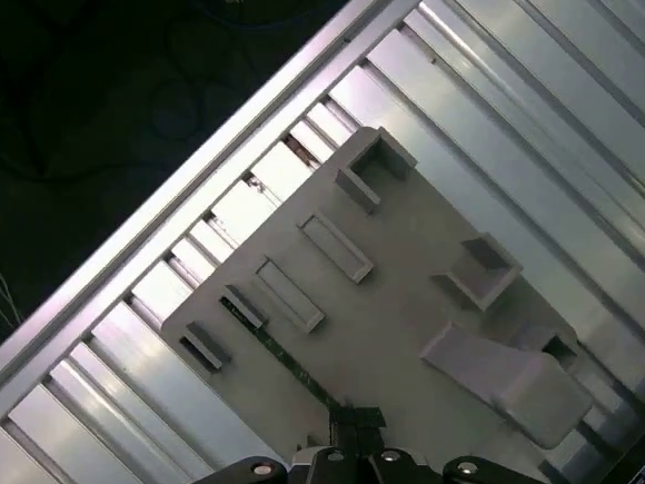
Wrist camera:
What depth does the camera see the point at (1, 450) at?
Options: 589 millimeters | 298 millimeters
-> 298 millimeters
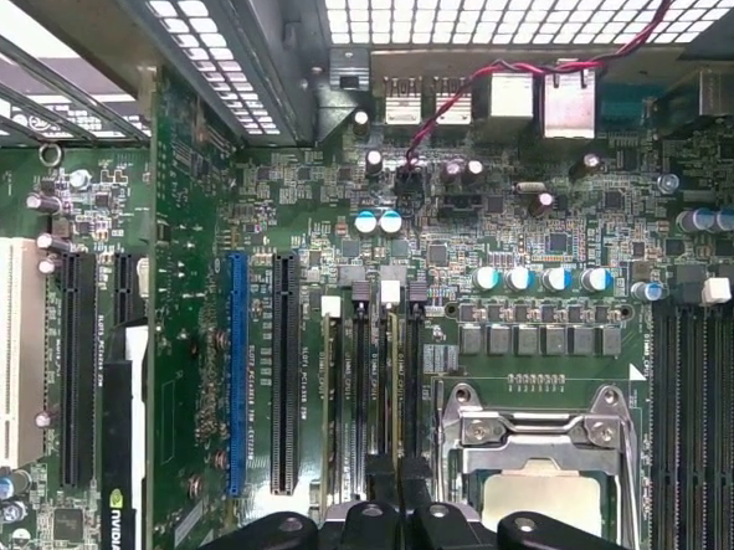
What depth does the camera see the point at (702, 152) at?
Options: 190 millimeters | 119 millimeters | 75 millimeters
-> 190 millimeters
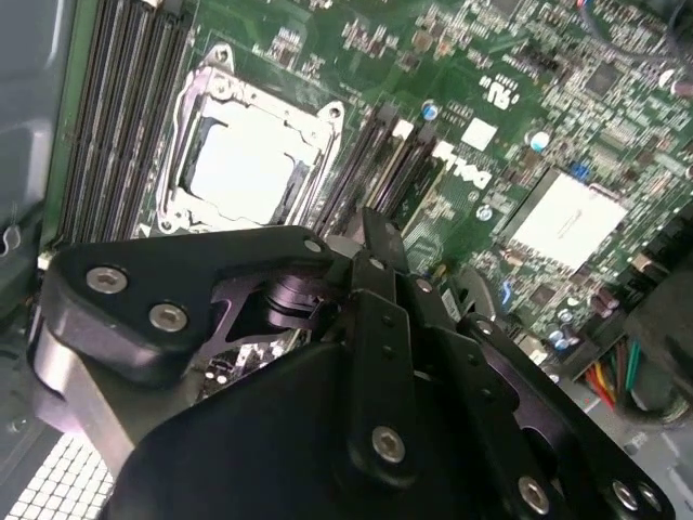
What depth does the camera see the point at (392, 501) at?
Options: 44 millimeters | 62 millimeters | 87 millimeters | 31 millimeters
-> 62 millimeters
